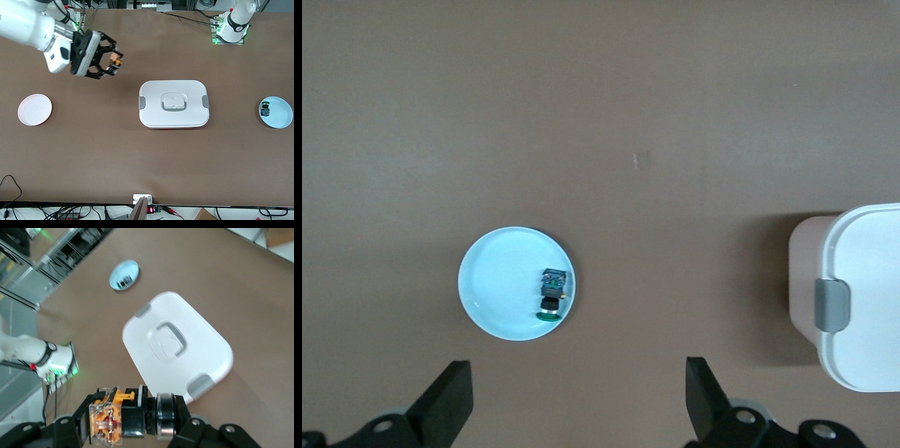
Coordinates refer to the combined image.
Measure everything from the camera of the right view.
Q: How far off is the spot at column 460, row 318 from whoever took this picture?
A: 59.5 centimeters
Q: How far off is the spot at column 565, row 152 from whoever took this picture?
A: 56.9 centimeters
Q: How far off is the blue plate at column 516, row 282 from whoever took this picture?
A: 58.7 centimeters
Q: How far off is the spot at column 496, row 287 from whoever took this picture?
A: 58.8 centimeters
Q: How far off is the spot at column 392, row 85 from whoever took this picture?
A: 55.9 centimeters
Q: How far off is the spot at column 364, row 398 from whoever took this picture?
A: 60.9 centimeters
